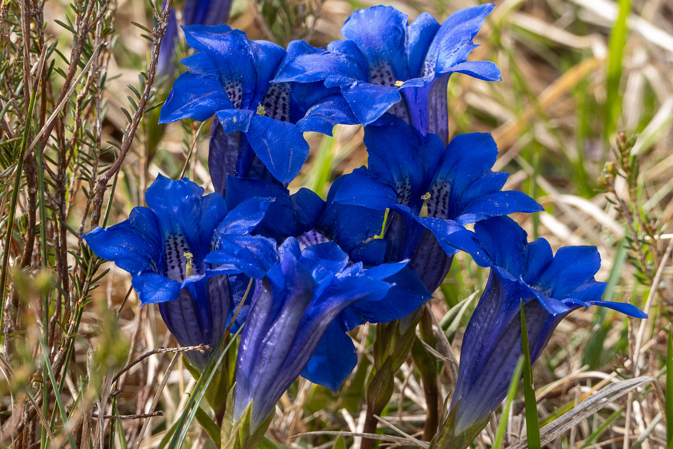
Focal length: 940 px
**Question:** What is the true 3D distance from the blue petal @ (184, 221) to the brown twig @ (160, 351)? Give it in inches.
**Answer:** 1.1

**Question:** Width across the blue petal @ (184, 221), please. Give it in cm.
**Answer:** 1.4

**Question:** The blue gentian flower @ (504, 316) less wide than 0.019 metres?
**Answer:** Nope.

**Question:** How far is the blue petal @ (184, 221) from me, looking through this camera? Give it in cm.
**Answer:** 20.6

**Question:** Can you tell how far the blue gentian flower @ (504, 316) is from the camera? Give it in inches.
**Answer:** 8.1

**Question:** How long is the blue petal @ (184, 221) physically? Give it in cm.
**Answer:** 2.1

